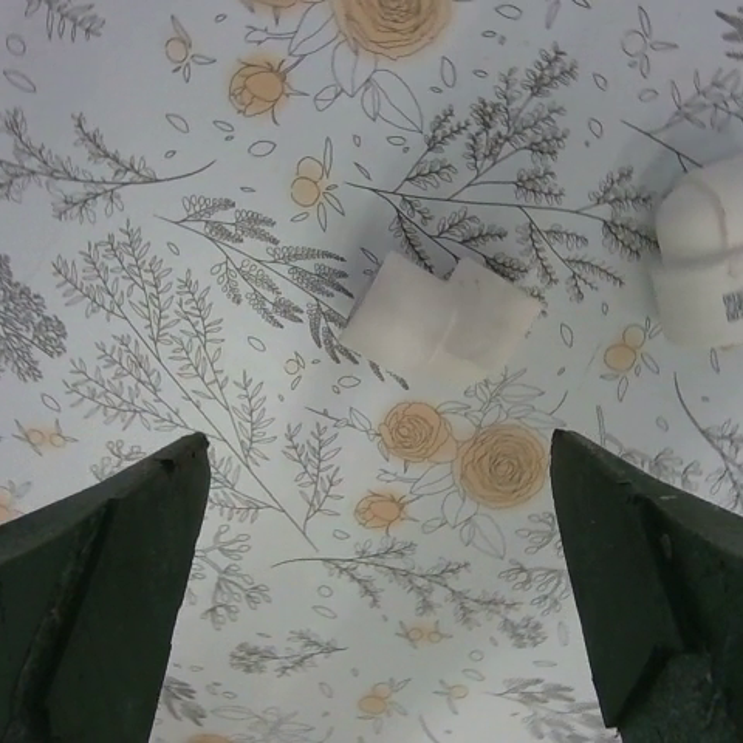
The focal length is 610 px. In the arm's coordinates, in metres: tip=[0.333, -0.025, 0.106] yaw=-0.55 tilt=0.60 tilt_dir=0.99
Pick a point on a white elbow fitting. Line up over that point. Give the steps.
White elbow fitting: at (729, 209)
Where the gripper would land: (377, 360)
Error right in the picture ≈ 0.113 m
Error up in the picture ≈ 0.057 m
Picture right, in the arm's axes = (cos(yaw), sin(yaw)) = (cos(-0.55), sin(-0.55)) = (0.853, -0.523)
Picture up, in the arm's axes = (-sin(yaw), cos(yaw)) = (0.523, 0.853)
Move = error right × picture right + error up × picture up = 0.113 × (0.853, -0.523) + 0.057 × (0.523, 0.853) = (0.126, -0.010) m
Goal = tip + move = (0.333, -0.025) + (0.126, -0.010) = (0.459, -0.035) m
Distance to move = √(0.126² + (-0.010)²) = 0.126 m
Already lined up (within 0.02 m)? 0.126 ≥ 0.02, so no
